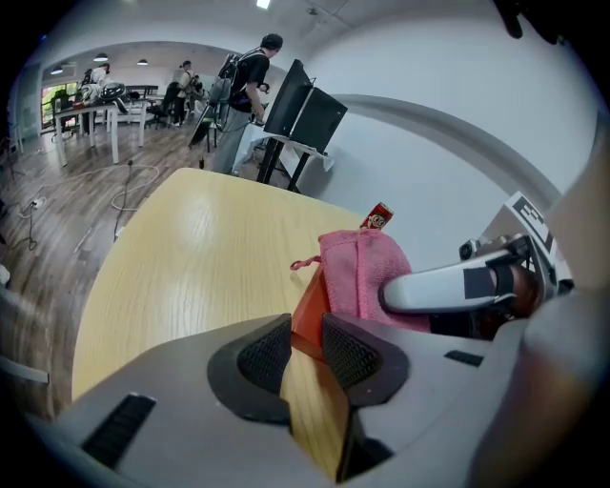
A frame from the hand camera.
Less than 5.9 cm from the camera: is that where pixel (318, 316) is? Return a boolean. false
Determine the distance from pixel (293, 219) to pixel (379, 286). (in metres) That's roughly 0.202 m.
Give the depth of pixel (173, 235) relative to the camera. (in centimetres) Pixel (173, 235) sits about 13.4 cm away.
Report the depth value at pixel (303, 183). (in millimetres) Maybe 2034 mm.
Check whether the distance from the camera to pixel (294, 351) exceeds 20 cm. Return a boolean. false
